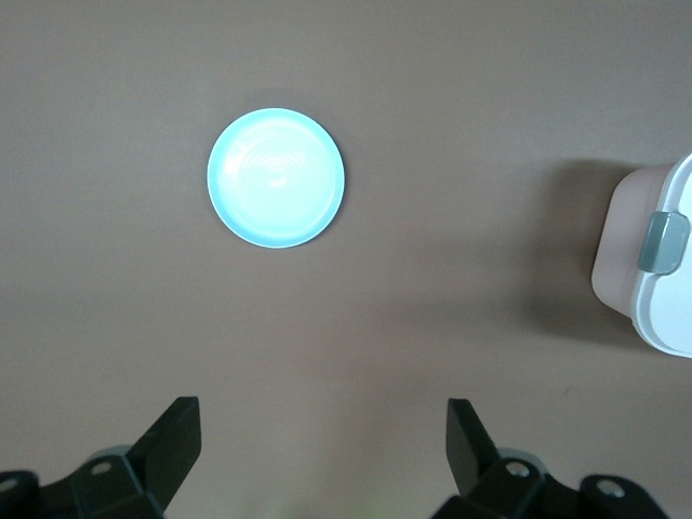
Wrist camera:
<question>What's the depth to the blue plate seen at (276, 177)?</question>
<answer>57 centimeters</answer>
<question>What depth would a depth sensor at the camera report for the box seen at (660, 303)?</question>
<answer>45 centimeters</answer>
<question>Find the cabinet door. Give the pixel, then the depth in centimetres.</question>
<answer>I don't see any cabinet door in this image.</answer>
